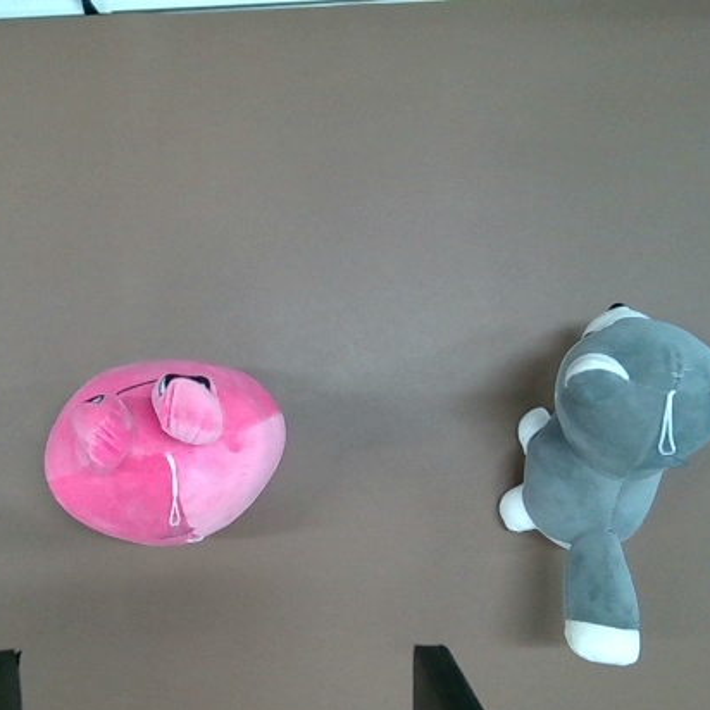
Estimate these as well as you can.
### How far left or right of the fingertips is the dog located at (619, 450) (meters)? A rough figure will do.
0.27m to the right to line up with the dog located at (619, 450).

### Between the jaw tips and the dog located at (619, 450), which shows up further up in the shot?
In the shot, the dog located at (619, 450) appears further up.

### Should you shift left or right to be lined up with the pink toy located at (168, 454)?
The pink toy located at (168, 454)? left.

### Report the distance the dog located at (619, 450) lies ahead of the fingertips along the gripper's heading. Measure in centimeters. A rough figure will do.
I'd say 32cm.

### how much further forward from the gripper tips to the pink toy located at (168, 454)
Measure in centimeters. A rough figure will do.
That'd be 30cm.

